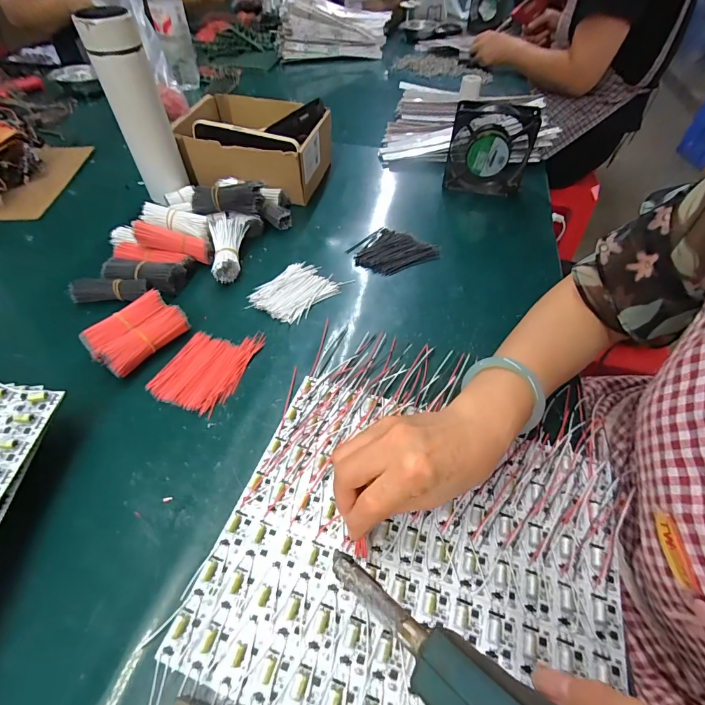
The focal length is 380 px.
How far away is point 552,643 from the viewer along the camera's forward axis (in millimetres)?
251

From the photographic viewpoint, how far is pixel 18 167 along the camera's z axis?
622 millimetres

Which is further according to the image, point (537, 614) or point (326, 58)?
point (326, 58)

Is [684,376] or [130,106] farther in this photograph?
[130,106]

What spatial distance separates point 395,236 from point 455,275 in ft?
0.342

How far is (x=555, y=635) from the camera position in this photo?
0.834ft

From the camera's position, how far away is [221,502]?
12.20 inches

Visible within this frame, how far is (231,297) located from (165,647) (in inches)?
13.51

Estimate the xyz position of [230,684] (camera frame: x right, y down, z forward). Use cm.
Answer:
(-7.7, 21.0, 23.7)

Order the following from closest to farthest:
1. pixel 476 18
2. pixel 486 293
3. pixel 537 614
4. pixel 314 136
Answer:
1. pixel 537 614
2. pixel 486 293
3. pixel 314 136
4. pixel 476 18

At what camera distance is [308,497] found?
0.310m

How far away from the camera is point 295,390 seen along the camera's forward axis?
381 millimetres

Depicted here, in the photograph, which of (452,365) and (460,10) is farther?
(460,10)

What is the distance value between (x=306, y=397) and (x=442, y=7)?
154.2cm

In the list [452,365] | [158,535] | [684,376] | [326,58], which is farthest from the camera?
[326,58]

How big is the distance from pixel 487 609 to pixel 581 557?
0.276ft

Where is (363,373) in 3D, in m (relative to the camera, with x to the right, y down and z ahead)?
(0.011, 0.022, 0.387)

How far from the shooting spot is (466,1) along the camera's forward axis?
52.11 inches

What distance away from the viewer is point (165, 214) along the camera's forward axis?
1.656 feet

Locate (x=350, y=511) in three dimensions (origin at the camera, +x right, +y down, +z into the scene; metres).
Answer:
(-0.002, 0.113, 0.267)

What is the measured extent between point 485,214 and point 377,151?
0.236 meters

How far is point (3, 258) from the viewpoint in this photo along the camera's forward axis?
2.053ft

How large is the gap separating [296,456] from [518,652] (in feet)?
0.683
